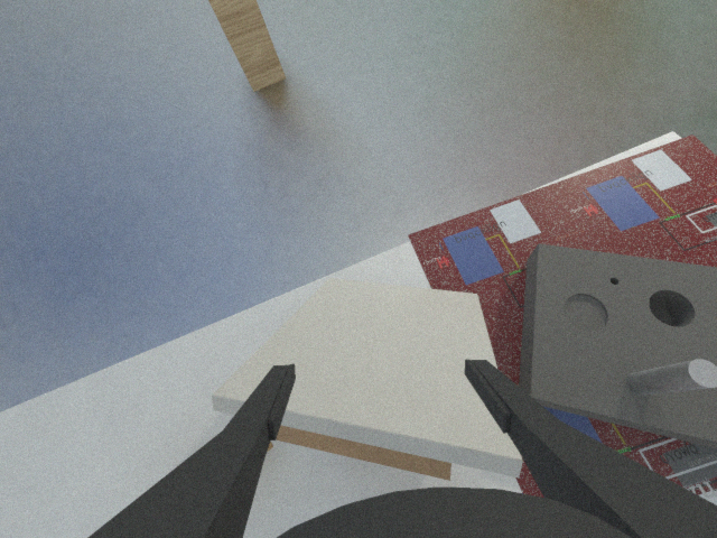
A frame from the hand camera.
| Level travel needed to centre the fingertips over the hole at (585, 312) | 180 mm |
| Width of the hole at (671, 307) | 33 mm |
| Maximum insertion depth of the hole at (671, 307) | 28 mm |
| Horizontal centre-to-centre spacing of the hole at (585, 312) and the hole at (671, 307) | 68 mm |
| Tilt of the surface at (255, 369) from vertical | 42 degrees |
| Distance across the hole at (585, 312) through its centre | 35 mm |
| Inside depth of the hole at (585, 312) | 4 mm |
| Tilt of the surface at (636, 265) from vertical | 90 degrees |
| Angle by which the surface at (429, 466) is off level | 0 degrees |
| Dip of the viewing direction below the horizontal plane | 64 degrees |
